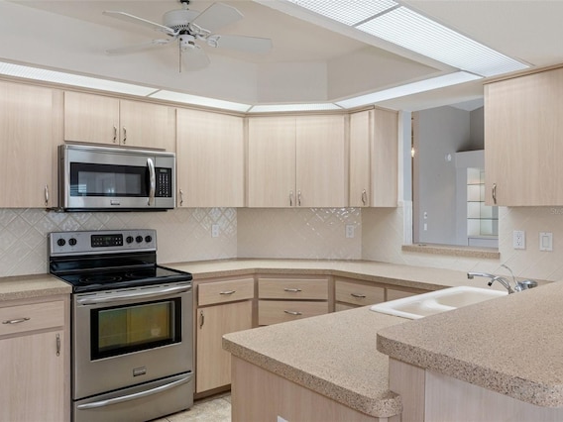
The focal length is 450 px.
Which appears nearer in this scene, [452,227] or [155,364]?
[155,364]

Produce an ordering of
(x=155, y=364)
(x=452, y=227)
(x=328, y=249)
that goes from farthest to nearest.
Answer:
(x=452, y=227) > (x=328, y=249) > (x=155, y=364)

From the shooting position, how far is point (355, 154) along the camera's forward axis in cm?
366

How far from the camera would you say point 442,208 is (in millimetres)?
6613

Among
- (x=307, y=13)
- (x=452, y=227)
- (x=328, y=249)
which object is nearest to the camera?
(x=307, y=13)

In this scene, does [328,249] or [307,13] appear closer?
[307,13]

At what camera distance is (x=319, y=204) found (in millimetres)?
3673

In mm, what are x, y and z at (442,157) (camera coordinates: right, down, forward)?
(2400, -806, 6783)

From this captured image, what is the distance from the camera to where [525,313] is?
1219mm

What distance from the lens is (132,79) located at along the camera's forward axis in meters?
2.87

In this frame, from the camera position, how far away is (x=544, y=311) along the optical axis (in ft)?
4.10

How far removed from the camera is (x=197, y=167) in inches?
137

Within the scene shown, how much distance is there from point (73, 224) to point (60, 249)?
0.69ft

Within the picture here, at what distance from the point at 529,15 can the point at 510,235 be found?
157 centimetres

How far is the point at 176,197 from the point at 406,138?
1993 mm

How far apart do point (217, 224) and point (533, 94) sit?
2530 millimetres

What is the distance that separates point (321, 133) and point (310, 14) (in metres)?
1.83

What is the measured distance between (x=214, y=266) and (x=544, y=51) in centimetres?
249

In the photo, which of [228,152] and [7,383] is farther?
[228,152]

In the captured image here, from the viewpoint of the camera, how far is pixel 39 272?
3.00 m

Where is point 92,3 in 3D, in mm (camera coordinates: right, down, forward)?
(-1063, -1169, 2501)

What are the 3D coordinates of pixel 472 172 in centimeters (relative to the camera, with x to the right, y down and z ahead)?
(298, -60, 713)

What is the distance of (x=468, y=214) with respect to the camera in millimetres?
7063
